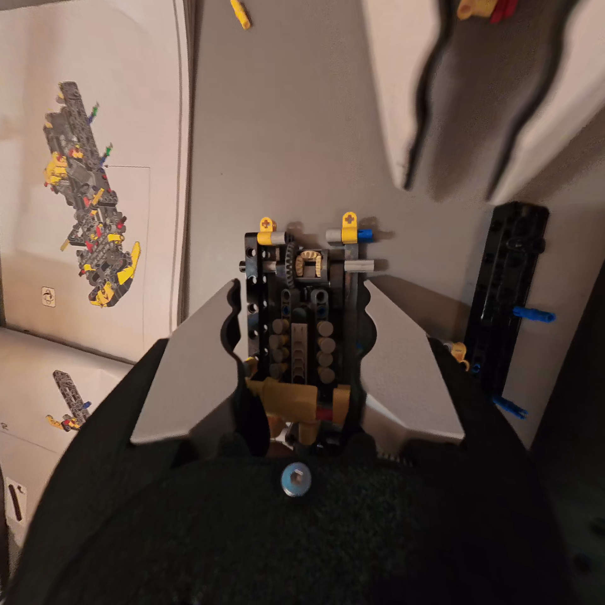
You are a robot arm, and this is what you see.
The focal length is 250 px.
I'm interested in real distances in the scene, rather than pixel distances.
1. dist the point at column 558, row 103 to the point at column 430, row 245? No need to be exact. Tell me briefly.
roughly 3 inches
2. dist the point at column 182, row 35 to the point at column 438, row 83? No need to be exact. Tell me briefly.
roughly 6 inches
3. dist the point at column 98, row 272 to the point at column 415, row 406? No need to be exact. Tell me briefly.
roughly 10 inches
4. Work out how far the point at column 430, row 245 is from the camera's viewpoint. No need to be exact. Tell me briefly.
6 inches from the camera.
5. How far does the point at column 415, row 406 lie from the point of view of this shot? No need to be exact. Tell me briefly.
Its depth is about 3 inches.
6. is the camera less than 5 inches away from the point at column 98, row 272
Nope.
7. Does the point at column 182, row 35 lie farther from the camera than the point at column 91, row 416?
Yep.
